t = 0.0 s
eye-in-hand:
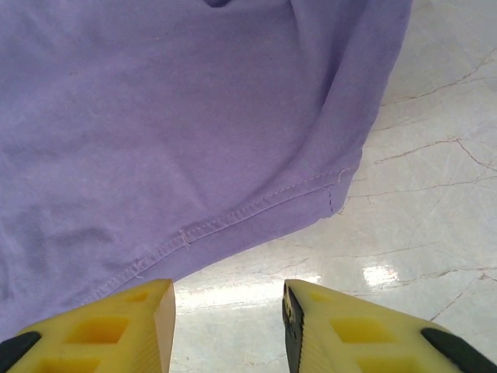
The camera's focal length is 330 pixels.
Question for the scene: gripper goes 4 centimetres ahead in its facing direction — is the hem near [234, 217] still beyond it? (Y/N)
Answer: Y.
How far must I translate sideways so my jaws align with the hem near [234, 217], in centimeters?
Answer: 0.5 centimetres to the right.
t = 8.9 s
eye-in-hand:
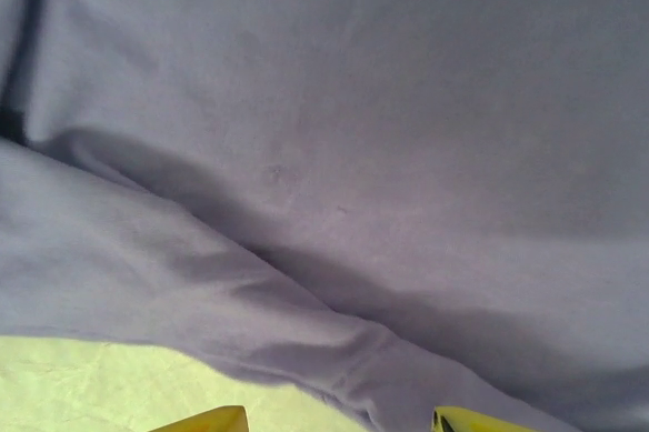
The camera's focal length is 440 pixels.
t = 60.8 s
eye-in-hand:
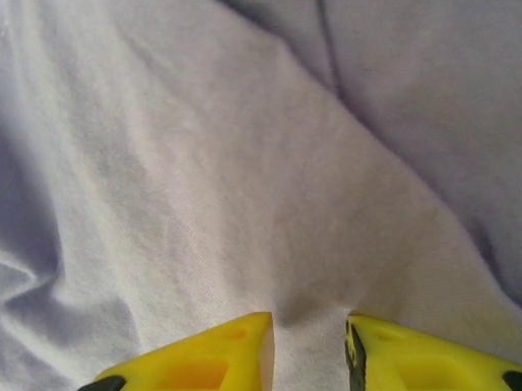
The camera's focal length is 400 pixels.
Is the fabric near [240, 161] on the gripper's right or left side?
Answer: Left.
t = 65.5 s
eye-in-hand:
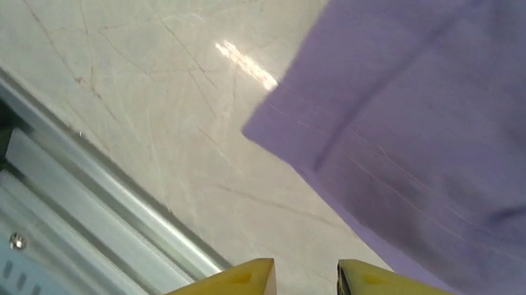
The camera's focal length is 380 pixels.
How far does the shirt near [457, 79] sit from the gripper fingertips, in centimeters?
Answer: 7.1 centimetres.
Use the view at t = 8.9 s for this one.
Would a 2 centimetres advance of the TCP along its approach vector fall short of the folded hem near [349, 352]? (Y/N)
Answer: Y.
